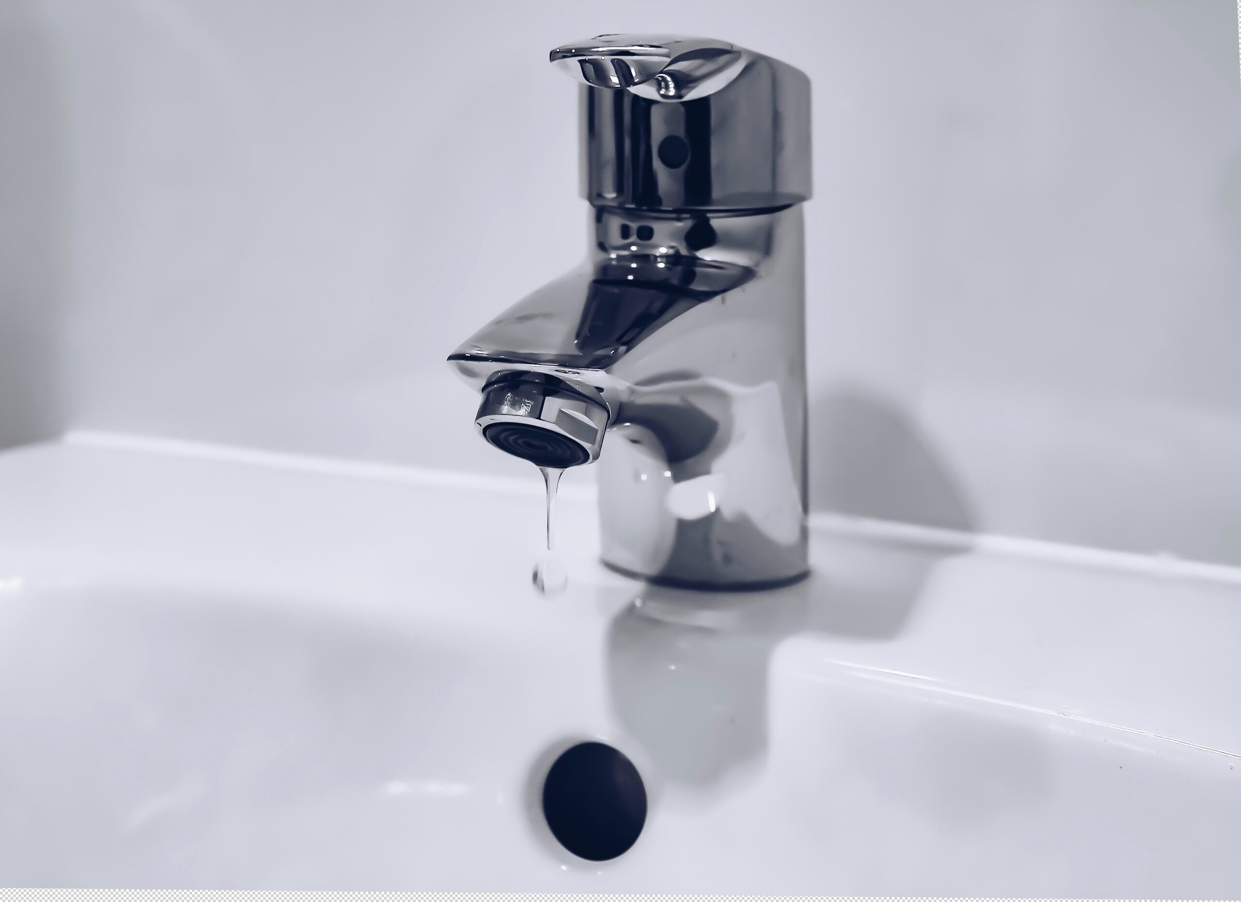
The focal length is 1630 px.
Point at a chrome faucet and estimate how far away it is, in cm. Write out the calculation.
Pixel: (673, 314)
Edge pixels: (665, 582), (680, 39)
Size in the image = √((680 - 665)² + (582 - 39)²) = 543 px
Real size ≈ 11.7 cm
Distance = focal length · real size / size in the image = 1630 · 11.7 / 543 = 35.1 cm
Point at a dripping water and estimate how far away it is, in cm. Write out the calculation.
Pixel: (548, 561)
Edge pixels: (550, 594), (551, 466)
Size in the image = √((551 - 550)² + (594 - 466)²) = 128 px
Real size ≈ 3.1 cm
Distance = focal length · real size / size in the image = 1630 · 3.1 / 128 = 39.5 cm
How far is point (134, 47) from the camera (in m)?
0.505
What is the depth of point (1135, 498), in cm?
39.7
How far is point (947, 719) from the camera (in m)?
0.339
